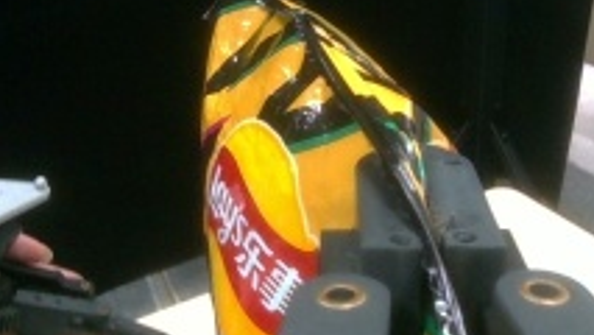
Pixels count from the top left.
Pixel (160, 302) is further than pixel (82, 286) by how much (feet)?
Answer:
Roughly 3.6 ft
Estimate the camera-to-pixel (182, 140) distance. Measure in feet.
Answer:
Roughly 4.4 ft
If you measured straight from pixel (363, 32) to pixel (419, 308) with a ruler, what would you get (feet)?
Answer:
Roughly 4.4 ft
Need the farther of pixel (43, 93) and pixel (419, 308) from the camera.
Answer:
Pixel (43, 93)
